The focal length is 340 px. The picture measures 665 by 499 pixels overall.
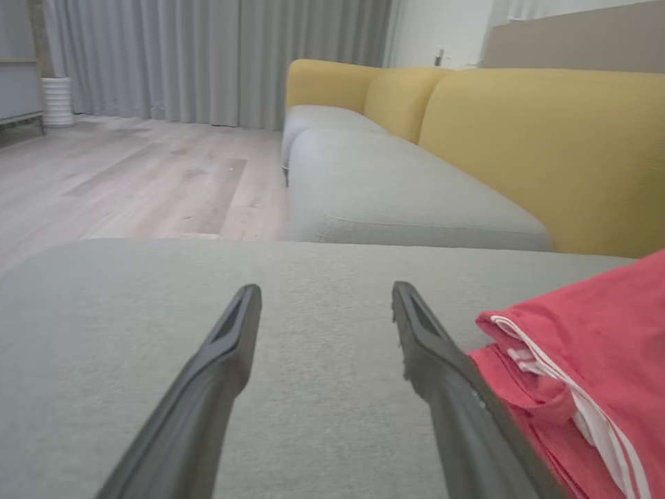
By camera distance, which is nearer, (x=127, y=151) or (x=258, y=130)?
(x=127, y=151)

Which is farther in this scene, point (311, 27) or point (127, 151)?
point (311, 27)

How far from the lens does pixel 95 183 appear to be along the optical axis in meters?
1.633

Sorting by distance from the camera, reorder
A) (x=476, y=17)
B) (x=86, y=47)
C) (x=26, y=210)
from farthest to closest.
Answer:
(x=86, y=47)
(x=476, y=17)
(x=26, y=210)

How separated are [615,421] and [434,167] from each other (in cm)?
94.1

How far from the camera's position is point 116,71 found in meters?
3.232

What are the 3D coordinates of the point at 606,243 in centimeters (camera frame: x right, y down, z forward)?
(58.0, -1.3, 71.5)

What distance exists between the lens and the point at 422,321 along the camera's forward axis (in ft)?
0.293

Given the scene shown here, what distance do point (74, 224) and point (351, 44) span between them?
3.212m

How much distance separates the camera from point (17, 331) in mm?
263

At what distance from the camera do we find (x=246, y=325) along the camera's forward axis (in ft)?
0.287

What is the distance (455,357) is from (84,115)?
14.236 feet

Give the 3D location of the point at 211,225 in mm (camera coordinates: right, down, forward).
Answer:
(-486, -96, 1349)

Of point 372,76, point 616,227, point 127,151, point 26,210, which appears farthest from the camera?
point 372,76

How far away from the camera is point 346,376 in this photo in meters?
0.252

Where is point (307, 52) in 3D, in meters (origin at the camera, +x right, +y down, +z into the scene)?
(-0.255, -1.965, 3.419)

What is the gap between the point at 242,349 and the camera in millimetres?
81

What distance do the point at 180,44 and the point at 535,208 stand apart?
140.89 inches

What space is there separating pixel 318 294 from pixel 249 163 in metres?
2.142

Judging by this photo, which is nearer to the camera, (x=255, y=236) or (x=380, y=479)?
(x=380, y=479)

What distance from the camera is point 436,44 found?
7.491ft

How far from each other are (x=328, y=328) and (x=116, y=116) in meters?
4.071

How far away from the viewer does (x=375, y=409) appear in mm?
230
